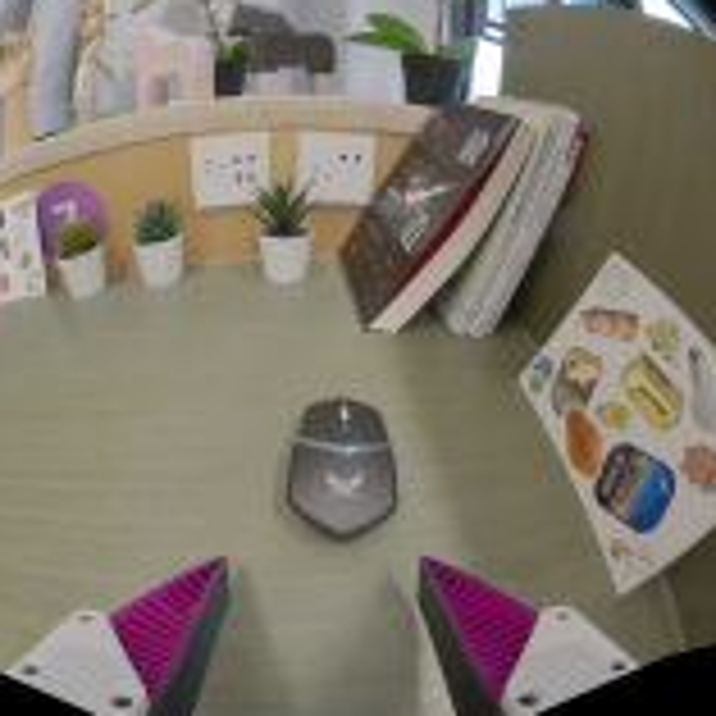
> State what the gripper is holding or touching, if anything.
The gripper is open and isn't holding or touching anything.
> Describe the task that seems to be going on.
The gripper seems to be approaching a computer mouse on the desk, perhaps to pick it up.
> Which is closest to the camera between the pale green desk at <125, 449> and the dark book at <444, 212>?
the pale green desk
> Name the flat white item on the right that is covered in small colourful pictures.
a sheet of stickers
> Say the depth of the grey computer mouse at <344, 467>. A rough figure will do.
about 22 centimetres
